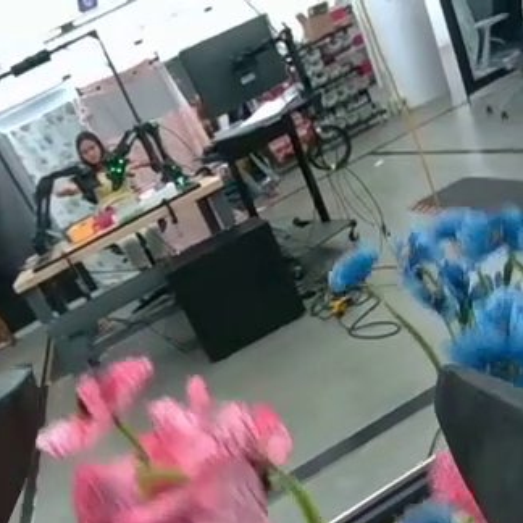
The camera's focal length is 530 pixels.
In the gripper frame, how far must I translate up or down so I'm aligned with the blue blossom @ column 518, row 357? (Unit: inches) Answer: down by 0.8 inches
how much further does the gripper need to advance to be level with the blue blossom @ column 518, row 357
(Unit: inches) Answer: about 2.2 inches
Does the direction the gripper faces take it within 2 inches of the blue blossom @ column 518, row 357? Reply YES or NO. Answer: NO
